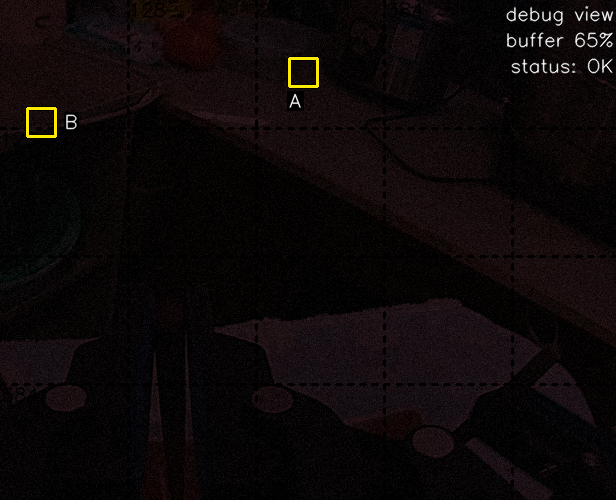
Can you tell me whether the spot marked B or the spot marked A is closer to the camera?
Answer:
the spot marked B
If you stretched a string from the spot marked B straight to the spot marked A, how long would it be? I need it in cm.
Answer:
55.9cm
